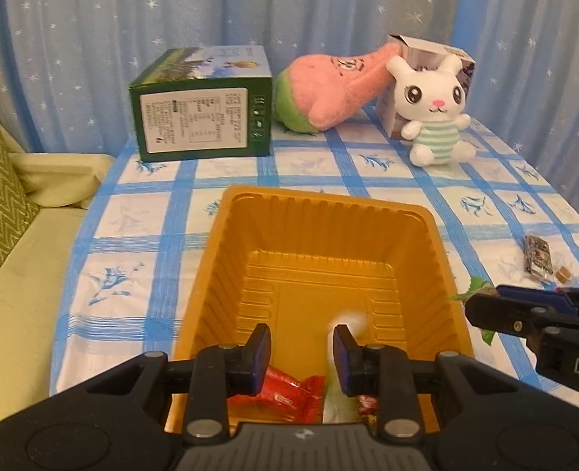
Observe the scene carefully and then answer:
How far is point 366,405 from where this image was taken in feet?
0.732

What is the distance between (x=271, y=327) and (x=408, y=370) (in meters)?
0.227

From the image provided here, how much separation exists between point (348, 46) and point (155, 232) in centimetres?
65.1

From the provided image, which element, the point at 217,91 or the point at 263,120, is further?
the point at 263,120

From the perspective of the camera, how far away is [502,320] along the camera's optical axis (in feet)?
0.478

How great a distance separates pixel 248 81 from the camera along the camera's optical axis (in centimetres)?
42.6

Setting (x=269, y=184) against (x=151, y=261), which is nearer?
(x=151, y=261)

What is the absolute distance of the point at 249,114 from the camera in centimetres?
45.7

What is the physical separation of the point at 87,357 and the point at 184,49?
585mm

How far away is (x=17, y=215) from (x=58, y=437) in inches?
43.29

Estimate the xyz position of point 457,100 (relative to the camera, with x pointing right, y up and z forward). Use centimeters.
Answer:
(26.3, 21.8, 45.6)

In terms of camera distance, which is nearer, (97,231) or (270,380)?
(270,380)

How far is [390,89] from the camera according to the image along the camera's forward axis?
0.546 meters

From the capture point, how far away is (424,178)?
494 mm

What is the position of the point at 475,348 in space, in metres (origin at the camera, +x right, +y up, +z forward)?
(0.185, -0.112, 0.286)

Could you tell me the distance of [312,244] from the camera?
0.357m

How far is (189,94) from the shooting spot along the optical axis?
0.424 metres

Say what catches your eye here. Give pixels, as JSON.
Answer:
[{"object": "pale blurred wrapper", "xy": [332, 392]}]
